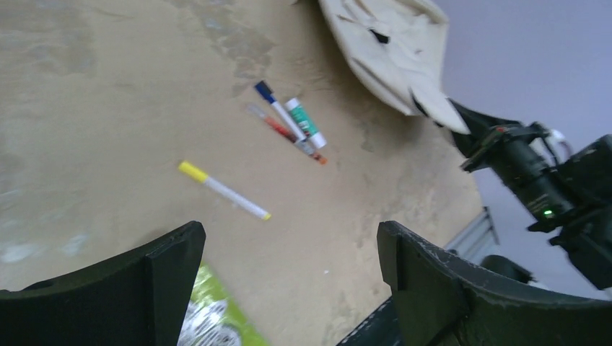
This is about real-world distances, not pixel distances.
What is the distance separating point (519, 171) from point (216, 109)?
15.29 inches

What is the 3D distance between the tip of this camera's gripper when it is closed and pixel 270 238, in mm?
256

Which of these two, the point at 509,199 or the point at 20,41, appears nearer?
the point at 20,41

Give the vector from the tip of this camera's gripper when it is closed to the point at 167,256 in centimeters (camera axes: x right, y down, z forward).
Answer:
(-4.2, 0.3, -4.0)

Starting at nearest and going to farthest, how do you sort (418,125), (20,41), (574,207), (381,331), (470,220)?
1. (20,41)
2. (574,207)
3. (381,331)
4. (418,125)
5. (470,220)

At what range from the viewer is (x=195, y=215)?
0.343 m

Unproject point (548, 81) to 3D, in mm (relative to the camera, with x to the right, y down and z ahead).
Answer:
(481, -192, 619)

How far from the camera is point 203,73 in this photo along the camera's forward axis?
0.379 metres

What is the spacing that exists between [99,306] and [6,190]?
0.269 m

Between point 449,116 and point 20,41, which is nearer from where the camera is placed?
point 20,41

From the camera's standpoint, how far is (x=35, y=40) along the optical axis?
0.283 meters

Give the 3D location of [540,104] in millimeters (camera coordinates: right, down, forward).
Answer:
(479, -149, 639)

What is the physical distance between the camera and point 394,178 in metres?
0.571

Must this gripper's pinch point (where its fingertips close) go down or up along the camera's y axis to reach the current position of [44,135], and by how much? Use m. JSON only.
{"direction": "up", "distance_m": 0.061}

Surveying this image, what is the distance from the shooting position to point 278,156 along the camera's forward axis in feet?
1.391

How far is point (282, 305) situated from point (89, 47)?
355mm

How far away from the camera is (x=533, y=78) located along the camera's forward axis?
635 millimetres

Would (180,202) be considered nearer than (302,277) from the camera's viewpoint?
Yes

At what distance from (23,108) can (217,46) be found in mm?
213

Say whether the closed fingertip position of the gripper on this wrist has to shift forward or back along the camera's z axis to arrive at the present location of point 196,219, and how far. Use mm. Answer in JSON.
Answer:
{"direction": "forward", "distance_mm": 194}

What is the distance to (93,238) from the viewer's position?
11.10 inches

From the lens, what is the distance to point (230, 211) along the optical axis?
368mm

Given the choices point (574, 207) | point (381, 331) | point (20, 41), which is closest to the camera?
point (20, 41)

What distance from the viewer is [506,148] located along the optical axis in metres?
0.400

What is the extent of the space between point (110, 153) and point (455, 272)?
0.326m

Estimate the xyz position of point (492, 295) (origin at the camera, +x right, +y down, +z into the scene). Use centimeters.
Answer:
(3.9, 2.5, 6.6)

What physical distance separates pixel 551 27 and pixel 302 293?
677 mm
